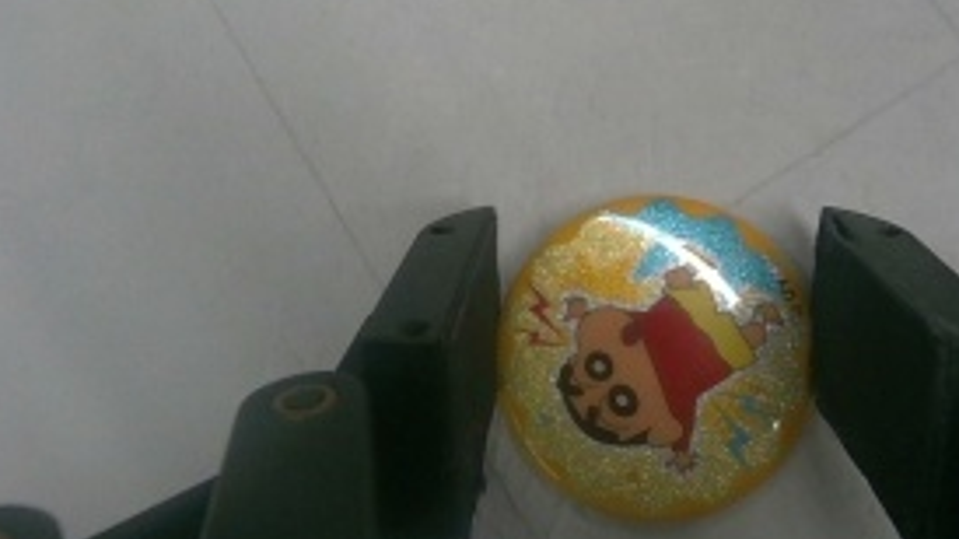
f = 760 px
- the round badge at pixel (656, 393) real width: 35 mm
